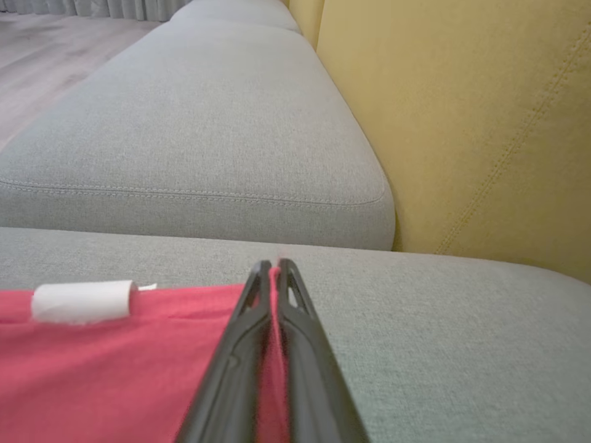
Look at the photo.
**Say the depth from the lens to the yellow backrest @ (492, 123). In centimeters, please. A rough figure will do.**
33 centimeters

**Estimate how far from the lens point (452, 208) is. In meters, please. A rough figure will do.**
0.38 meters

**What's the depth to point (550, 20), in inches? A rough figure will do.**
11 inches

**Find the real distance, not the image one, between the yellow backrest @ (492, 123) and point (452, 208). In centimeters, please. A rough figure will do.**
10 centimeters

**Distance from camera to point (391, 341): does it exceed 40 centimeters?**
no

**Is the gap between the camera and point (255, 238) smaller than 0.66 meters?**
yes

